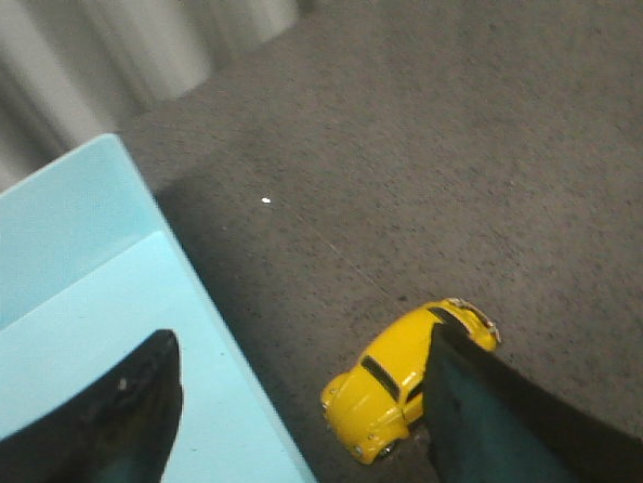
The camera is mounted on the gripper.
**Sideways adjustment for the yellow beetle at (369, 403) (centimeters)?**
4.0 right

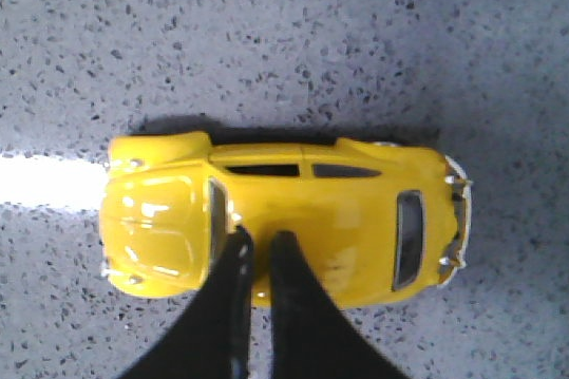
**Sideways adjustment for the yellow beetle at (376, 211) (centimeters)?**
3.0 right

